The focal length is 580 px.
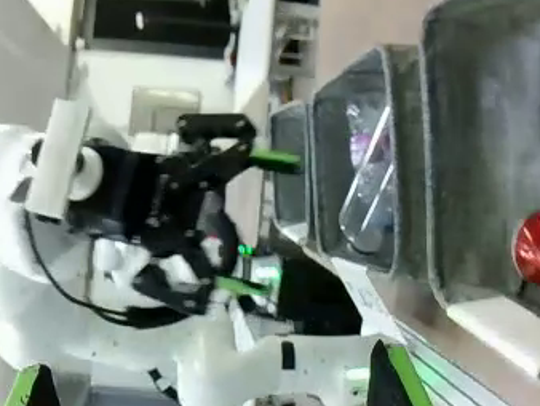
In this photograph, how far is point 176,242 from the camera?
1.359 ft

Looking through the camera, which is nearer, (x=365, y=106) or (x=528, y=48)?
(x=528, y=48)

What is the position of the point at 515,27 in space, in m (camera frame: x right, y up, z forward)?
(0.188, 0.132, 0.401)

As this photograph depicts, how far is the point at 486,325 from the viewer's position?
13.57 inches

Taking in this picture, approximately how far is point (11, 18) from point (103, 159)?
4612 millimetres

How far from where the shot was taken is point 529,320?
1.131ft

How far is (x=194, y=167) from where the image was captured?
16.46 inches

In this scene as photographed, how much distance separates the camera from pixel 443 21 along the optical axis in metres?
0.403

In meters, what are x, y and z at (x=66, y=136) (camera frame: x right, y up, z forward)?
(-0.128, 0.043, 0.351)

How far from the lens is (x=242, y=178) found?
239.6 centimetres

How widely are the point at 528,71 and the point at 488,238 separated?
13.4 centimetres

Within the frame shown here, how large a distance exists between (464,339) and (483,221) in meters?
0.156

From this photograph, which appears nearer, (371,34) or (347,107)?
(347,107)

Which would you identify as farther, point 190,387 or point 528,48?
point 190,387

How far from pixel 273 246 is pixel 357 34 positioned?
4.336ft

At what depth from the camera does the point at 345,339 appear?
1.075 m

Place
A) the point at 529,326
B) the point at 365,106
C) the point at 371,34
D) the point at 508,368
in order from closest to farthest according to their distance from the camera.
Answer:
the point at 529,326
the point at 508,368
the point at 365,106
the point at 371,34

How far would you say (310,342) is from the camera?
3.482 feet

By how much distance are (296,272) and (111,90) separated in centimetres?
467.3

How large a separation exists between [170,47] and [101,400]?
12.595 ft

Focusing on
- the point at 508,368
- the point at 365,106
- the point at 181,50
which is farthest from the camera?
the point at 181,50

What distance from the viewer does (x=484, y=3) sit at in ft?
1.204

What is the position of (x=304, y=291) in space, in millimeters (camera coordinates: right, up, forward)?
(131, -328, 2146)
